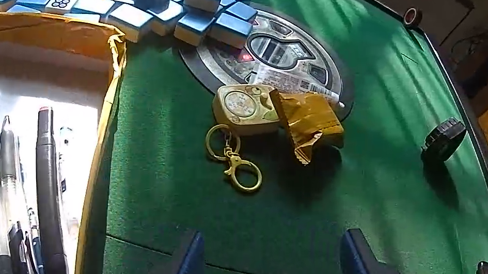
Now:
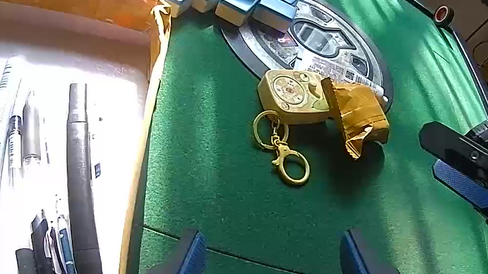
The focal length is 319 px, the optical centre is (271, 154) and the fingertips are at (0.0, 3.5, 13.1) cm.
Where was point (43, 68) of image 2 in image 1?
[16, 97]
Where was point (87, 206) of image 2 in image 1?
[54, 218]
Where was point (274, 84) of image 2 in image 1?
[226, 99]
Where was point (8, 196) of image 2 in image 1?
out of view
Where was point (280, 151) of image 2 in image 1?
[232, 162]
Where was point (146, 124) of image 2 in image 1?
[98, 145]
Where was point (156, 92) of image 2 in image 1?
[112, 114]
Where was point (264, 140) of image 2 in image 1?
[217, 152]
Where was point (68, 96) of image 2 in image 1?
[38, 121]
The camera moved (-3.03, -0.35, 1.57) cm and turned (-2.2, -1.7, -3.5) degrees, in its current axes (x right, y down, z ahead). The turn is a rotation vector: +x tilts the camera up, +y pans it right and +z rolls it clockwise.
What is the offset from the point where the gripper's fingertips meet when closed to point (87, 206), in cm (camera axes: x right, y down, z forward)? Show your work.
Match in image 1: (54, 218)
Lens distortion: too large to triangulate
Depth by eye ≈ 14.2 cm
Right of the camera ≈ -9.4 cm
Down from the camera ≈ 2.7 cm
From the fingertips = (right, down, depth) - fingertips = (-9.4, 2.7, 14.2) - (0.0, 3.5, 13.1) = (-9.4, -0.8, 1.1) cm
Is that point where the fingertips would close? no
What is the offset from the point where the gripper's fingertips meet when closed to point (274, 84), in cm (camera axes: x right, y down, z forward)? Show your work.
Match in image 1: (226, 99)
Lens distortion: small
With the camera's turn undone = (226, 99) rotated by (2.2, 1.7, 3.5) degrees = (239, 84)
Parallax in x = 239 - 274 = -35 px
Pixels from centre = 239 - 271 = -32 px
Depth = (focal length × move right - pixels from centre × move ahead) / parallax = (319 × (-3.03) - (-32) × 1.57) / (-35) = (-966.57 - (-50.24)) / (-35) = -916.33 / (-35) = 26.2 cm
Right of the camera ≈ 0.3 cm
Down from the camera ≈ -5.9 cm
From the fingertips = (right, down, depth) - fingertips = (0.3, -5.9, 26.2) - (0.0, 3.5, 13.1) = (0.3, -9.4, 13.1) cm
Is that point where the fingertips would close? no
